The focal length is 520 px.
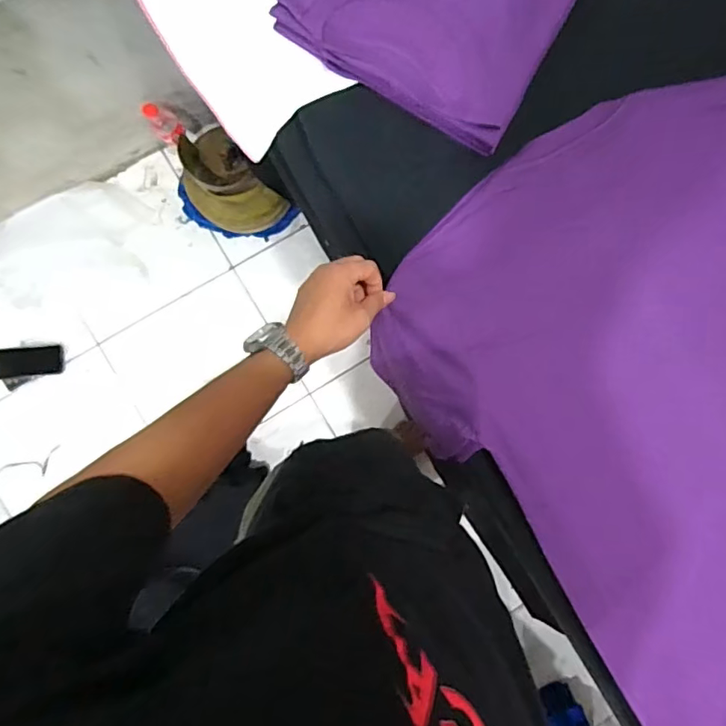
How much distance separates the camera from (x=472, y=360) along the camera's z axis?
57.3 cm

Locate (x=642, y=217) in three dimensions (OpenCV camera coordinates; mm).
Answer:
(347, -181, 594)

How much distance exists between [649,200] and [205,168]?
98.7cm

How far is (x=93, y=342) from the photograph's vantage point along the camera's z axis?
1444 mm

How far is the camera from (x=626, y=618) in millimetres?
592

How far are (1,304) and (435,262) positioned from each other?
4.333 feet

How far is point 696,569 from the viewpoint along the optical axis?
1.927 feet

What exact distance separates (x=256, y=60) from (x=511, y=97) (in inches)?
14.48

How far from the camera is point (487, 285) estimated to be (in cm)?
57.1

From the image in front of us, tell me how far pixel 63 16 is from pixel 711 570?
131.8cm

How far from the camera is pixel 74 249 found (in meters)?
1.399

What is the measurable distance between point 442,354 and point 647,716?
1.534ft

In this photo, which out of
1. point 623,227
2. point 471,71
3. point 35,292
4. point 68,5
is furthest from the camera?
point 35,292

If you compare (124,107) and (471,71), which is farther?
(124,107)

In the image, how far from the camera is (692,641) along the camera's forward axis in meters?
0.582

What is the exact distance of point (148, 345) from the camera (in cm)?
146.4

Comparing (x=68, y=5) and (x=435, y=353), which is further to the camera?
(x=68, y=5)

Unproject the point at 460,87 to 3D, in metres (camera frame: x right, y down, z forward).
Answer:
(0.108, -0.298, 0.537)

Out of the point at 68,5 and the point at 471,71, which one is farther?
the point at 68,5

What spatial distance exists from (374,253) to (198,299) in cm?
91.9

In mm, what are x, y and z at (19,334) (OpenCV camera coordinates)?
(-819, -79, 1406)

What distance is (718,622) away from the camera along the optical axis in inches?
22.79

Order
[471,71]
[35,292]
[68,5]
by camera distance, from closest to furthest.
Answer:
[471,71] < [68,5] < [35,292]
